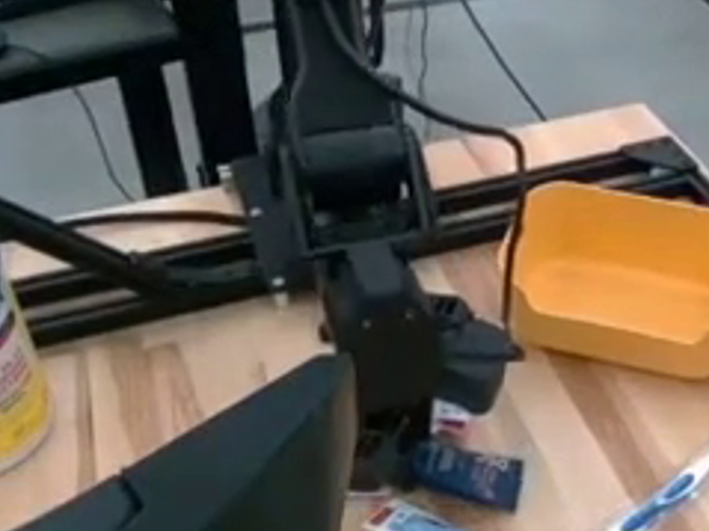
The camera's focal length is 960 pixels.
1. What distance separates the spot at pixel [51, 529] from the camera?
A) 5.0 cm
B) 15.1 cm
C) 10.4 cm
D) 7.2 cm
D) 7.2 cm
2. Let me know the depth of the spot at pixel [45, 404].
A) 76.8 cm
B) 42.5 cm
A) 76.8 cm
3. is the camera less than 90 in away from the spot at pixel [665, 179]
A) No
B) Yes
B) Yes
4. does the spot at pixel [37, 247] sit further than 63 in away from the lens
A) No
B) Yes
A) No
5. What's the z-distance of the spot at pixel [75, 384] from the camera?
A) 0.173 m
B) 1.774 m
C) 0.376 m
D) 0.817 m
D) 0.817 m
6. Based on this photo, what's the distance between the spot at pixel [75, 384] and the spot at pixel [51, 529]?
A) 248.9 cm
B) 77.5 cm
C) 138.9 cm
B) 77.5 cm
